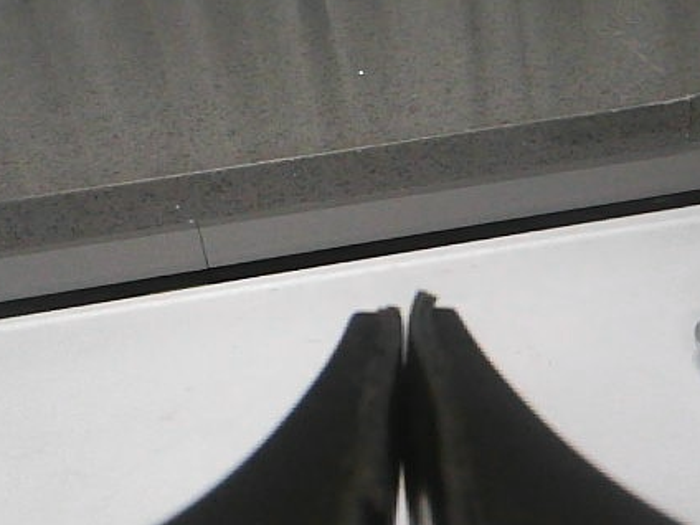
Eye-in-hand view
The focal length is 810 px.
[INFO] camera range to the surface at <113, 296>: 63 centimetres
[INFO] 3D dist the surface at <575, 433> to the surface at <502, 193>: 21 centimetres
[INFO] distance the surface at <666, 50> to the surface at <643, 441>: 36 centimetres
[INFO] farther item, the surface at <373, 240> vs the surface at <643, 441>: The surface at <373, 240>
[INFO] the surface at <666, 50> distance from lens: 66 centimetres
